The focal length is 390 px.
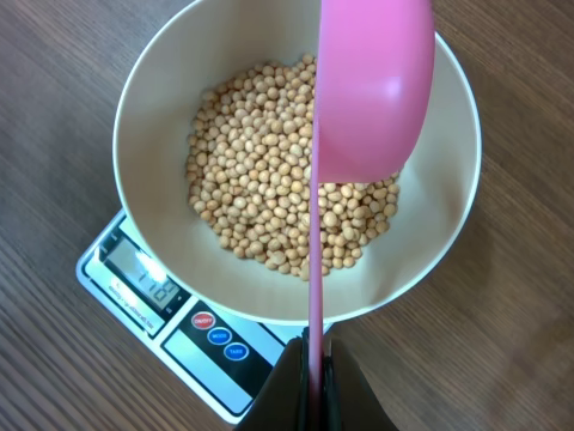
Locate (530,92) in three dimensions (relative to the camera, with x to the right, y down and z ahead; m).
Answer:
(0.184, -0.093, 0.278)

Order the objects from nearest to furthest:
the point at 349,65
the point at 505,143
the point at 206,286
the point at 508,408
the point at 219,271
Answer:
1. the point at 349,65
2. the point at 206,286
3. the point at 219,271
4. the point at 508,408
5. the point at 505,143

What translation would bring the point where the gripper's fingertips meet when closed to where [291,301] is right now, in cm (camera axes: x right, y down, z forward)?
(-0.5, 0.7, 9.5)

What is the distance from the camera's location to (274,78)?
9.13 inches

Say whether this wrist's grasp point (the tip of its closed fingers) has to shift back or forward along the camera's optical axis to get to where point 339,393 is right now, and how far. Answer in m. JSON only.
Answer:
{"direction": "back", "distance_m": 0.029}

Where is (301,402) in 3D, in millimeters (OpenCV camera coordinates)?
(3, 31, 65)

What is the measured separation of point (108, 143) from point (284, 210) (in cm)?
15.4

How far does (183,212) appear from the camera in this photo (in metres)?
0.219

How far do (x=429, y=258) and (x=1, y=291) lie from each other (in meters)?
0.283

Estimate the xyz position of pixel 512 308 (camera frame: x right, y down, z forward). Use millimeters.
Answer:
(157, 64, 256)

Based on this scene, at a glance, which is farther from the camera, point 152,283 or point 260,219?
point 152,283

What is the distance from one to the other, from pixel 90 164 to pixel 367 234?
204 mm

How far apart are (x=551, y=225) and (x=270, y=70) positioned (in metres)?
0.223

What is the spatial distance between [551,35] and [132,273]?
355 millimetres

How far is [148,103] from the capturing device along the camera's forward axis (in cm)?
19.8

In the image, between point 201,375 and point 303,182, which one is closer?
point 303,182

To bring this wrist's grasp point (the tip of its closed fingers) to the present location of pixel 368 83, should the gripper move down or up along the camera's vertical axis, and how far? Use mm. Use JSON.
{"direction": "up", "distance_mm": 72}

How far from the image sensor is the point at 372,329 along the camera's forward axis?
10.24 inches

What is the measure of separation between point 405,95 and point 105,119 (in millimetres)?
252

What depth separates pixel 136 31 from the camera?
302 mm

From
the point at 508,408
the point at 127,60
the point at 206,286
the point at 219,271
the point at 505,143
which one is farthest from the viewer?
the point at 127,60

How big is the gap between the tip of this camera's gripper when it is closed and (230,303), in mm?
84

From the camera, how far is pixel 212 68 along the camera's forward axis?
0.734ft

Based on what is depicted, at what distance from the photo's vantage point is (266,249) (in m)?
0.228

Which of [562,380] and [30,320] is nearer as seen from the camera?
[562,380]

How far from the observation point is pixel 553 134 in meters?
0.272

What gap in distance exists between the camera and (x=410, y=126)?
0.113 meters
